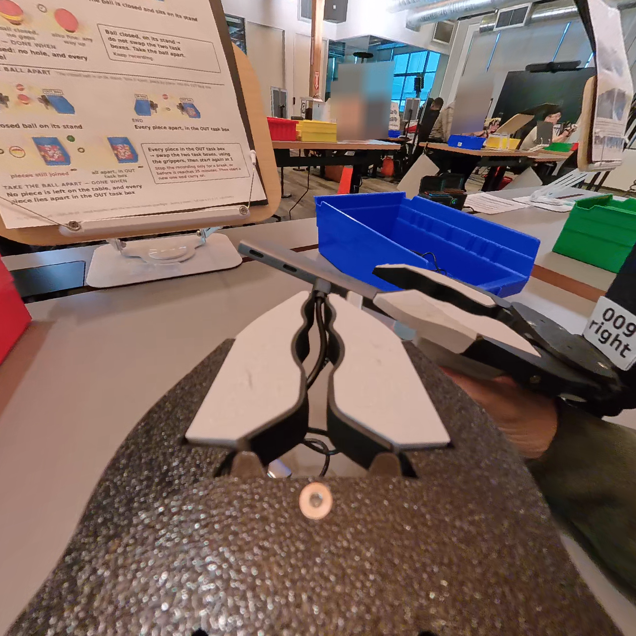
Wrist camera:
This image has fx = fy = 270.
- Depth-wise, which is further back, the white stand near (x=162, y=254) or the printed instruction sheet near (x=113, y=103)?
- the white stand
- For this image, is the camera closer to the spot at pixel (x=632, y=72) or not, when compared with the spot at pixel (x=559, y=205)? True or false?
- false
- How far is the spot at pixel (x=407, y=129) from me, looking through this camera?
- approximately 453.8 cm
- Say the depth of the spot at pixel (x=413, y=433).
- approximately 6.5 cm
